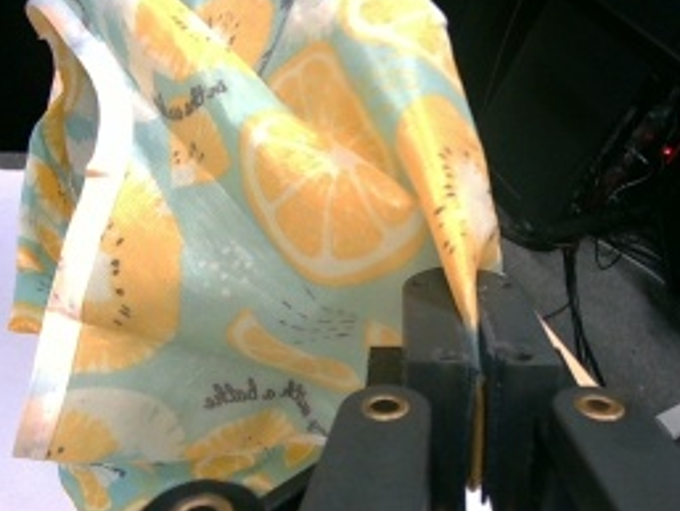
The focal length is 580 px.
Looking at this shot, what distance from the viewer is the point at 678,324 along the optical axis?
167.9 cm

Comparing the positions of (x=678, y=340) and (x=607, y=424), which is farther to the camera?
(x=678, y=340)

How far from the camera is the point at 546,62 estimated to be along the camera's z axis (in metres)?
1.53

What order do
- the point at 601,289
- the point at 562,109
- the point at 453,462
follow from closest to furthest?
the point at 453,462
the point at 562,109
the point at 601,289

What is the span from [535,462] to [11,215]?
0.47m

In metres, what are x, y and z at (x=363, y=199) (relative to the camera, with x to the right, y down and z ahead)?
(0.005, -0.010, 0.108)

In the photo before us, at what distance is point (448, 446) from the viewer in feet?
0.26

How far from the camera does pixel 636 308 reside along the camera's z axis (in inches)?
66.37

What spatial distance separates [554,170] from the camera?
1.63 metres

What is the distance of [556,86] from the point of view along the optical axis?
1535 mm

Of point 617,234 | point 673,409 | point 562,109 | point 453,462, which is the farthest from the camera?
point 617,234

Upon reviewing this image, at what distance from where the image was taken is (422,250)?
0.11 meters

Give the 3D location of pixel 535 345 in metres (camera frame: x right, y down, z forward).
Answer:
(0.027, 0.013, 0.077)

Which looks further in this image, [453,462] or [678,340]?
[678,340]

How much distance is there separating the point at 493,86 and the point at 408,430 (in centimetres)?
160.5

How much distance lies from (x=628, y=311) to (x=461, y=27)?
96.7 centimetres

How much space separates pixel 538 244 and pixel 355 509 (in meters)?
1.81

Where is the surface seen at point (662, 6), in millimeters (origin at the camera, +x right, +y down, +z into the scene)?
(728, -563, 1239)

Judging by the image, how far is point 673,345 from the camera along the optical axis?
1601mm

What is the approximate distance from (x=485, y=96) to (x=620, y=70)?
346mm

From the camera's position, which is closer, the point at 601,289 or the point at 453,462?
the point at 453,462

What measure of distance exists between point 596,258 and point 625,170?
29.9 cm

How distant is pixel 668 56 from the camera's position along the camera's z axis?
97.0cm
